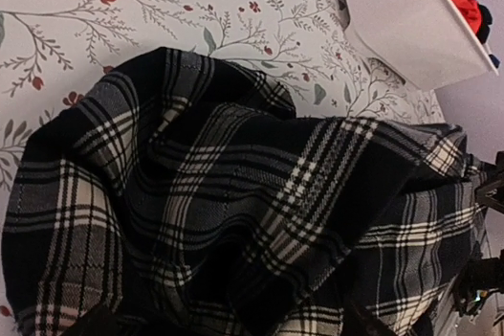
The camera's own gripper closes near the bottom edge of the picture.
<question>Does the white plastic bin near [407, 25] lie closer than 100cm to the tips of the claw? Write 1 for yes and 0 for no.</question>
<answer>1</answer>
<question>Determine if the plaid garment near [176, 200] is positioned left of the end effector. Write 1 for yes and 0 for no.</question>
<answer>1</answer>
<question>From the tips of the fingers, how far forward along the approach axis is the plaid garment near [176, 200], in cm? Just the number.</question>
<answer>8.5</answer>
